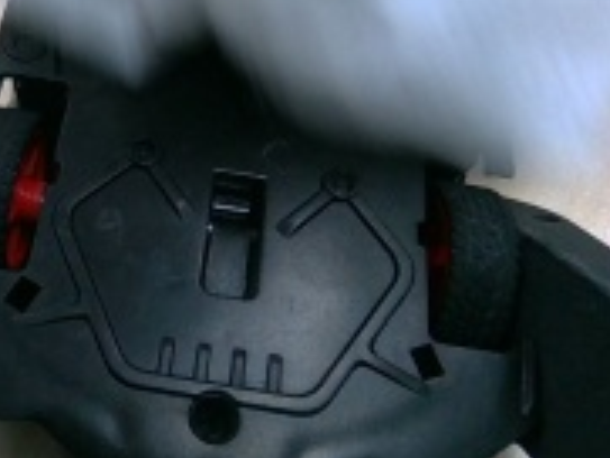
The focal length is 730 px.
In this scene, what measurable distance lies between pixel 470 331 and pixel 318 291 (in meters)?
0.018

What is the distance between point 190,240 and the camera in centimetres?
7.7

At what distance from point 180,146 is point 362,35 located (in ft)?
0.075

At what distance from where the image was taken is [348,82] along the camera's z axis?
2.95 inches

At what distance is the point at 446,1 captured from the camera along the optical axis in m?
0.072

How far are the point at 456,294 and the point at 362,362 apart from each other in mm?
14

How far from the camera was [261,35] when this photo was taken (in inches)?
2.81

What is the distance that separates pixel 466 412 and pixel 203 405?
2.7cm

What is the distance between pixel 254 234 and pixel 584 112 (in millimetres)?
37

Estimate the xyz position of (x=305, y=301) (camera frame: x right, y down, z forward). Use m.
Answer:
(0.000, 0.007, 0.077)

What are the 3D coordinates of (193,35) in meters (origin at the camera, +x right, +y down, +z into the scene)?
(-0.012, -0.020, 0.076)

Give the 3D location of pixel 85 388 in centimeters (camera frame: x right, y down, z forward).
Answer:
(-2.1, 1.6, 6.9)

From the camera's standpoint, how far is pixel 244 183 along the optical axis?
81 millimetres

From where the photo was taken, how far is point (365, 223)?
0.269 ft

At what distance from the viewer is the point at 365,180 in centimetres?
8.4

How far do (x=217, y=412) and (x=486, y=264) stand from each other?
0.033 meters

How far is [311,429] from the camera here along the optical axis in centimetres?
7.3

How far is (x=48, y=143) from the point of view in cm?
8.1
